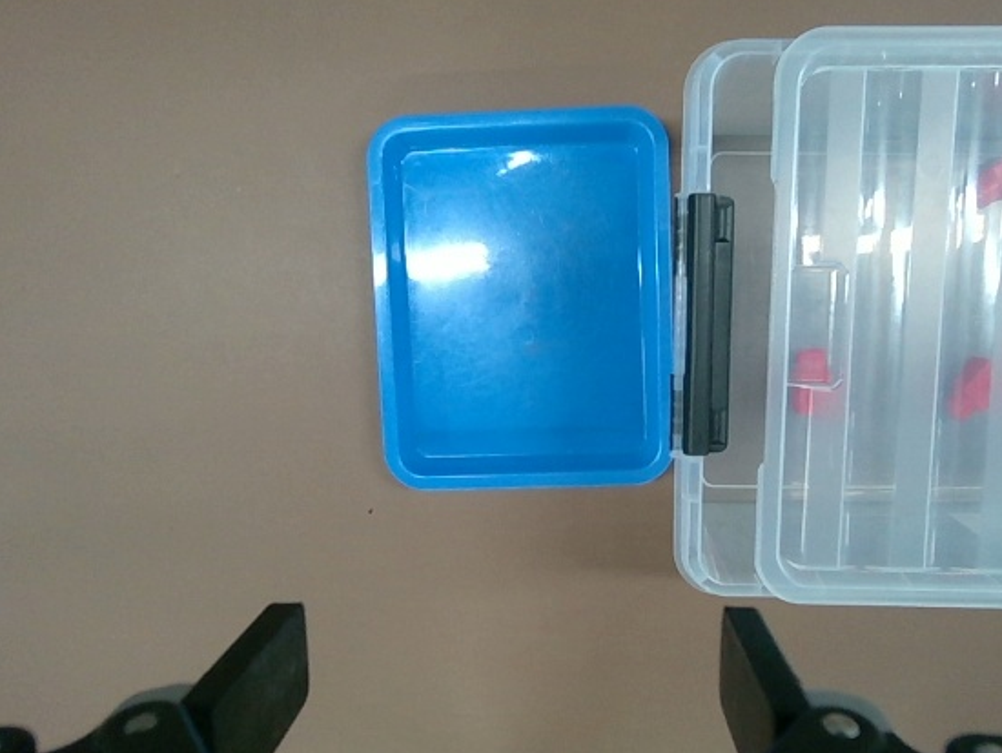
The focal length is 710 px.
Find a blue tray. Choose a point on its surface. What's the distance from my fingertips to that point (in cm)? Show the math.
Where the fingertips would meet: at (513, 648), depth ≈ 16.4 cm
Blue tray: at (516, 301), depth ≈ 65.1 cm
Forward = object depth - fingertip depth = 65.1 - 16.4 = 48.7 cm
Right of the fingertips ≈ -2.7 cm
Down from the fingertips ≈ -13.6 cm
Straight-line distance = √(forward² + right² + down²) = √(48.7² + (-2.7)² + (-13.6)²) = 50.6 cm
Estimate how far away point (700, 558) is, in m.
0.496
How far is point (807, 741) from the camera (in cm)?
10.2
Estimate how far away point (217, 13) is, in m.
0.628
